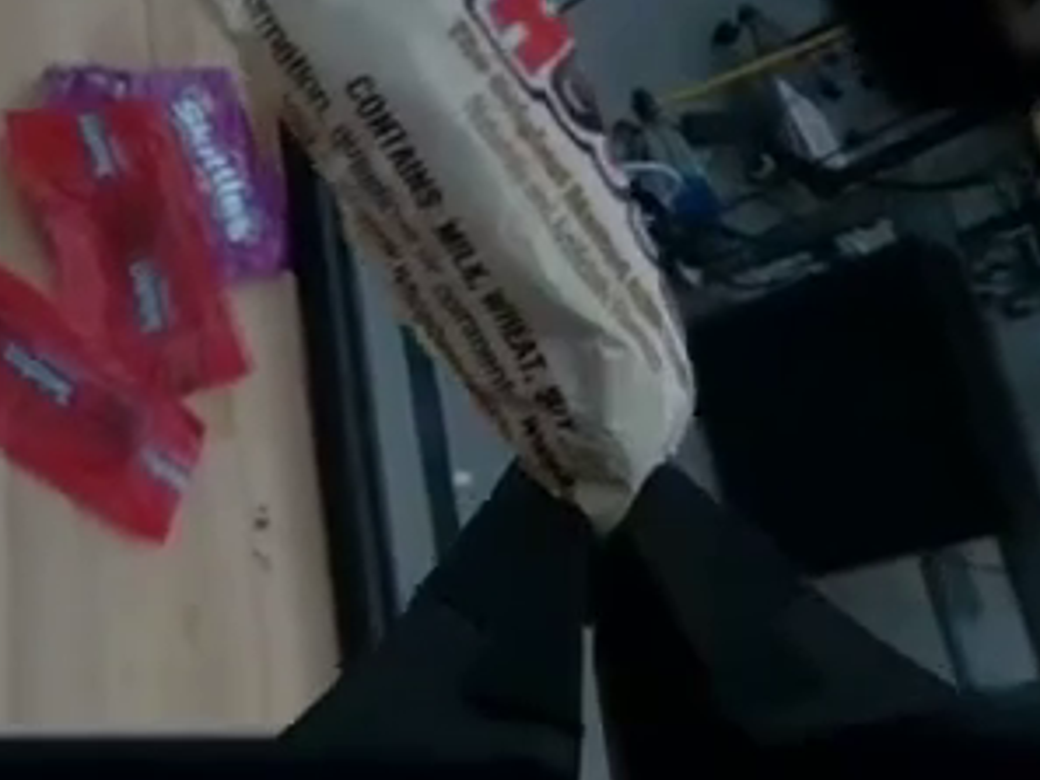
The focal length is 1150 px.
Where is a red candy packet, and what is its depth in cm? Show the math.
Location: (96, 155)
Edges: (78, 111), (182, 393)
Span in pixels = √((182 - 78)² + (393 - 111)²) = 301 px
Actual span ≈ 10.7 cm
Depth = focal length × actual span / span in pixels = 1150 × 10.7 / 301 = 40.9 cm
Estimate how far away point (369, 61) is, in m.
0.085
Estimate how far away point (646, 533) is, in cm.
8.4
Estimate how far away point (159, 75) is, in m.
0.446
